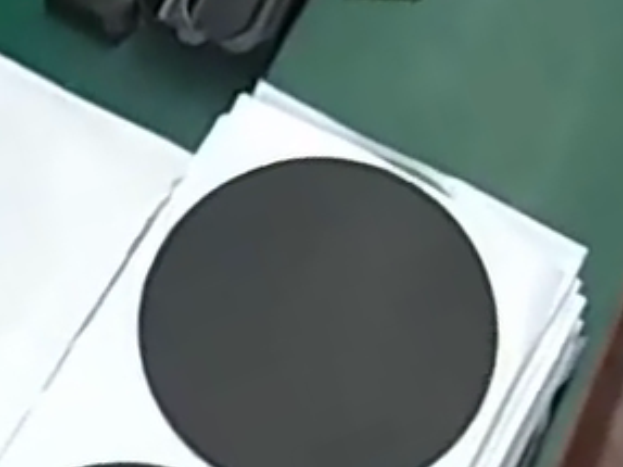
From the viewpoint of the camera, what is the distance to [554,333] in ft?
1.237

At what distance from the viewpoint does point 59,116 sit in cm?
39.0

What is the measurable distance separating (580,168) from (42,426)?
0.713 feet

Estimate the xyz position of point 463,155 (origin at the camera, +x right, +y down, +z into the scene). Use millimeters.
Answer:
(55, -28, 484)

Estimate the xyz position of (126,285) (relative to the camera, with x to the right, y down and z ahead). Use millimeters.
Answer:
(-50, 14, 367)

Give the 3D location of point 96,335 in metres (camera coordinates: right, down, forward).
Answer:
(-0.058, 0.027, 0.362)

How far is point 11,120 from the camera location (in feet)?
1.273

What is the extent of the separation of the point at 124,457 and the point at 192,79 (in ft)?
0.589

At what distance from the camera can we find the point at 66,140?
386 millimetres

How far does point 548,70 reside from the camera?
488 mm

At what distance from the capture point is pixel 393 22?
0.507 m

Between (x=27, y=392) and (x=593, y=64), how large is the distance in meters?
0.242

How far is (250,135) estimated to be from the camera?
38.3 cm

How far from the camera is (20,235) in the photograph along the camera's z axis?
37.3 centimetres

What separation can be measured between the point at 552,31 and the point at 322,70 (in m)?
0.087

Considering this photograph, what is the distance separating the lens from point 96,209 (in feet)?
1.235
